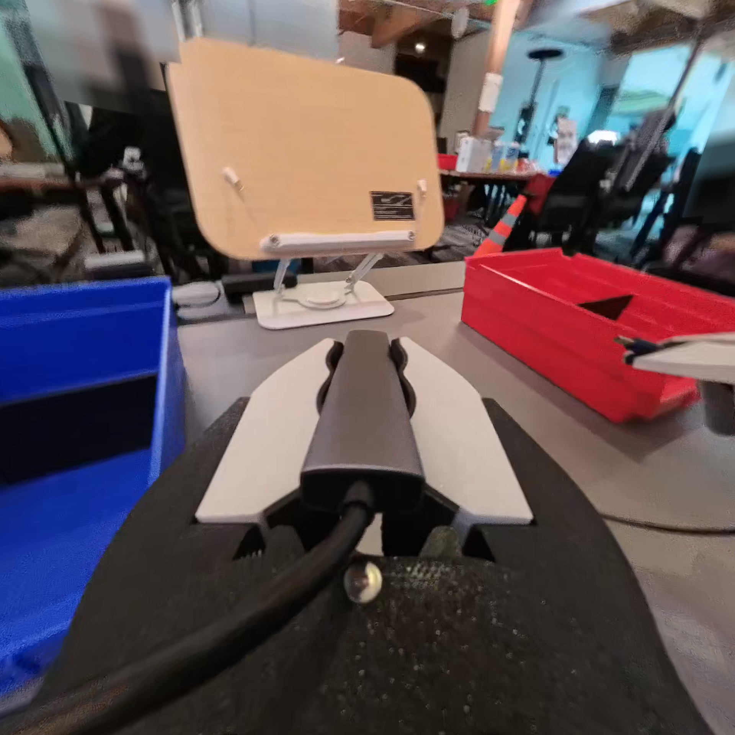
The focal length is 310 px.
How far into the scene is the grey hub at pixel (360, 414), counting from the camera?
about 0.075 metres
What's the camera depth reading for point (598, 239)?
about 4.264 metres
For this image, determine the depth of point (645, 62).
about 4.869 metres
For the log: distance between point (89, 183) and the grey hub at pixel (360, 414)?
about 2.330 metres
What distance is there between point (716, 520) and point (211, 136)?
about 0.601 metres
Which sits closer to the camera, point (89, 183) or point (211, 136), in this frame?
point (211, 136)
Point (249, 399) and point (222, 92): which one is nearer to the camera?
point (249, 399)
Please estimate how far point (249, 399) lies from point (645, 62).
about 8.108 metres
